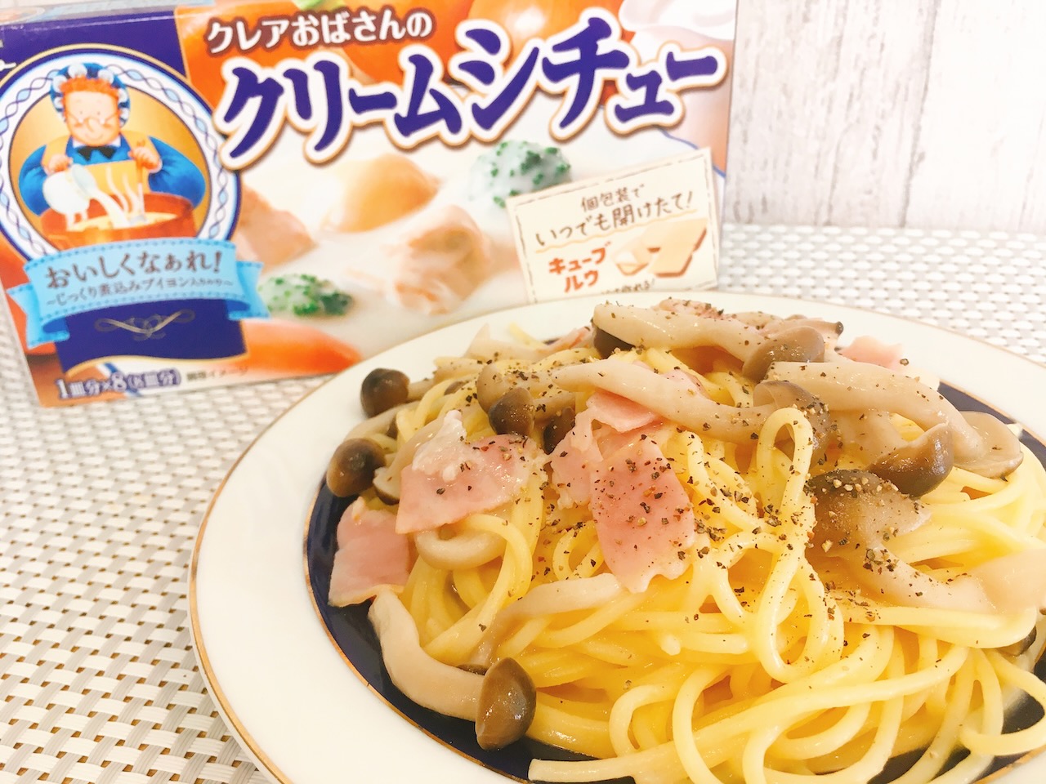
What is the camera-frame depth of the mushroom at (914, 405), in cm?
13.8
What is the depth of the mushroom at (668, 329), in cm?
15.7
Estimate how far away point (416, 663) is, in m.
0.123
